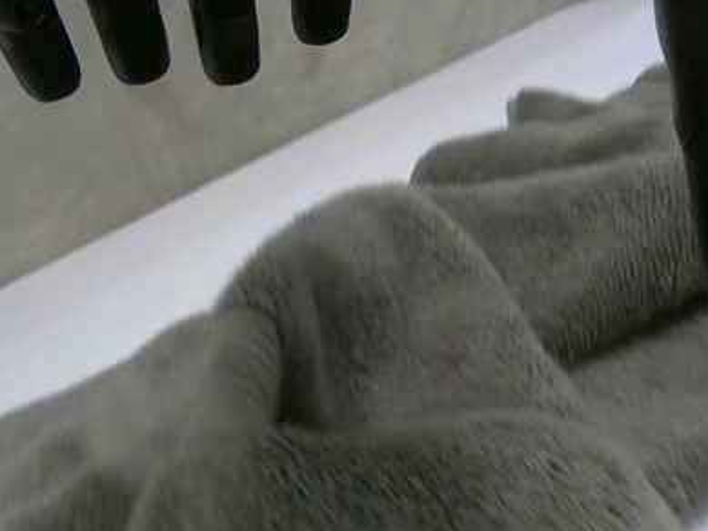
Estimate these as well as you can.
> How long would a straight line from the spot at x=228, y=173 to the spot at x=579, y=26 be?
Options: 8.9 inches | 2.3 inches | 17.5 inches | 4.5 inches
17.5 inches
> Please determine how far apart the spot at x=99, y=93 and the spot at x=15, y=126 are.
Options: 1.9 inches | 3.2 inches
3.2 inches
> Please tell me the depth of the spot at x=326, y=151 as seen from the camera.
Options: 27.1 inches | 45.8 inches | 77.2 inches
27.1 inches
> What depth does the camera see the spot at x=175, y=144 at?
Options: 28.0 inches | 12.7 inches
28.0 inches
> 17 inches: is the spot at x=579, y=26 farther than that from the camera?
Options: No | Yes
Yes
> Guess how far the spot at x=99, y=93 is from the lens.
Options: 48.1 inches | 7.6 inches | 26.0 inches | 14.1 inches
26.0 inches
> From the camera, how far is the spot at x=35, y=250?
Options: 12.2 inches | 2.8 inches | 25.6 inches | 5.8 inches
25.6 inches
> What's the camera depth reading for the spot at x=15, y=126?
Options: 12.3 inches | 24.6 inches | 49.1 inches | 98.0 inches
24.6 inches
